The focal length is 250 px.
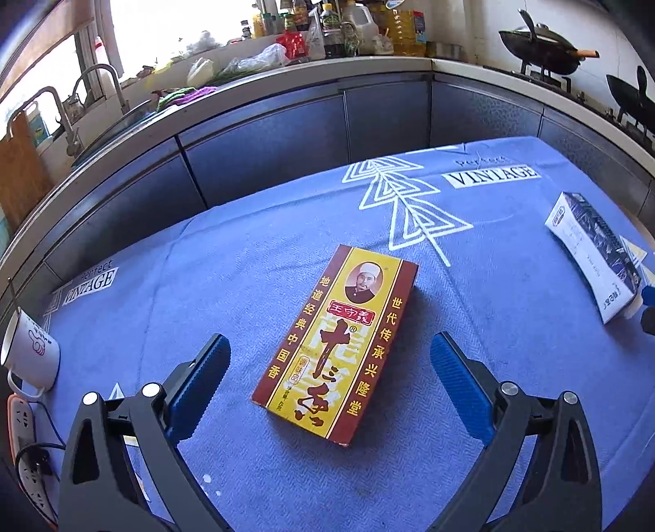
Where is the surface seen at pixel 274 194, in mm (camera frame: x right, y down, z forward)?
(-66, -88, 291)

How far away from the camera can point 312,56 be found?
72.8cm

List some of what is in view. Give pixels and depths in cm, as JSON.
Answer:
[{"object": "blue tablecloth", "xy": [246, 266], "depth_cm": 21.9}]

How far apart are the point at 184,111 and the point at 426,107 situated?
2.379ft

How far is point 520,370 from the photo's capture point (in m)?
0.12

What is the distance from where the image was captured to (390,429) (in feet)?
0.39

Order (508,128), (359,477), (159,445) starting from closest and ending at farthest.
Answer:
1. (159,445)
2. (359,477)
3. (508,128)

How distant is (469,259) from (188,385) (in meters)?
0.21

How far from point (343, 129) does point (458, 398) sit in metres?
0.63

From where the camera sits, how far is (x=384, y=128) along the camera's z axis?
24.95 inches

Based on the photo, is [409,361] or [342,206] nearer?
[409,361]

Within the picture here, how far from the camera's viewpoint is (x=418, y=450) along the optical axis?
0.357 feet

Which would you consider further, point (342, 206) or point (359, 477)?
point (342, 206)

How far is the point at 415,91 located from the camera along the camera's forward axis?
0.61 metres

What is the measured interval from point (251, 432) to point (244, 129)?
1.625 ft

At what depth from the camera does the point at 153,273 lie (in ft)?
0.78

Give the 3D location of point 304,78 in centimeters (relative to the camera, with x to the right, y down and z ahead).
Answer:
(-5.2, -40.0, 42.1)

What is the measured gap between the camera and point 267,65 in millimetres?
658
